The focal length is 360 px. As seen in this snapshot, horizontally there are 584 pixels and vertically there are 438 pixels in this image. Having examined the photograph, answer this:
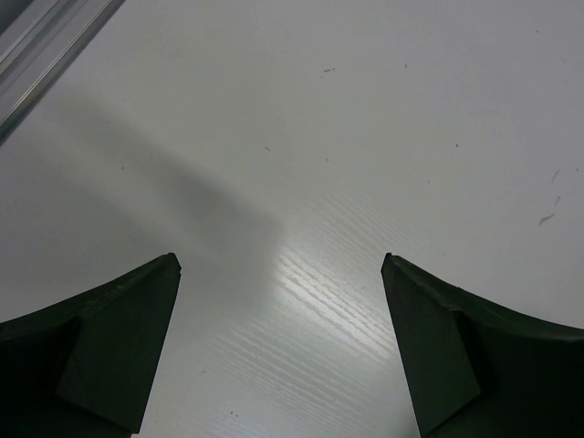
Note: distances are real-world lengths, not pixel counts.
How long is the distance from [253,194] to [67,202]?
0.109 meters

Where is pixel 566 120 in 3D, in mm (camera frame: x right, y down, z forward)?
(239, -87, 312)

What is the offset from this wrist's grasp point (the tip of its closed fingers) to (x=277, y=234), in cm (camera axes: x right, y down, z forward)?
(-0.5, -0.9, 9.0)

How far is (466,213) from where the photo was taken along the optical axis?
0.923 ft

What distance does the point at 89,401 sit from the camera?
3.37 inches

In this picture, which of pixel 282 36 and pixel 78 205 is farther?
pixel 282 36

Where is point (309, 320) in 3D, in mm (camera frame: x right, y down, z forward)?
(10, 69, 245)

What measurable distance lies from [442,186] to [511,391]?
232 mm

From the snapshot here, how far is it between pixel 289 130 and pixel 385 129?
73 mm

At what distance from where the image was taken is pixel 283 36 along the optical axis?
0.243 meters

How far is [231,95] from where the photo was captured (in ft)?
0.763

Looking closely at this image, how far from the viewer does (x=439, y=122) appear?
27.6 cm

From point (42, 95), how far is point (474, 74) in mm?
306

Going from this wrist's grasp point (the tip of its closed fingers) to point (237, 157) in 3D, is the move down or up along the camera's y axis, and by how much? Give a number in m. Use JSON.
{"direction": "up", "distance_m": 0.059}

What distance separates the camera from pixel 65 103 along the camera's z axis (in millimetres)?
207

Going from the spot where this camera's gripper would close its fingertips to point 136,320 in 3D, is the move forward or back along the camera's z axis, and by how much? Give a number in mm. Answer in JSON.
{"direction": "back", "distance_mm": 39}

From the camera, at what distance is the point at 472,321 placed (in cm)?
7.8

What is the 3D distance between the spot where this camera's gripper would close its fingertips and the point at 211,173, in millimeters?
104

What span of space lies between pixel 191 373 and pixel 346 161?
17.4cm

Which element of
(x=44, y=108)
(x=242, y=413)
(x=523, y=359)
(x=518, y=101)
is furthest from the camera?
(x=518, y=101)

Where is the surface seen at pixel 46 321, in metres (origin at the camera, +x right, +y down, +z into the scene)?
(-0.056, 0.023, 0.079)

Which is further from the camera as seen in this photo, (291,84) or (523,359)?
(291,84)

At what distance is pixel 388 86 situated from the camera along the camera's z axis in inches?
10.39

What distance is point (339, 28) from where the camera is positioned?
25.4 centimetres

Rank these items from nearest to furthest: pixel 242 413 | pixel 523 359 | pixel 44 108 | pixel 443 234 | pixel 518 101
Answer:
pixel 523 359 < pixel 44 108 < pixel 242 413 < pixel 443 234 < pixel 518 101

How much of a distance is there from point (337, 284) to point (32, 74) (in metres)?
0.231

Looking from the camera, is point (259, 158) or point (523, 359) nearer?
point (523, 359)
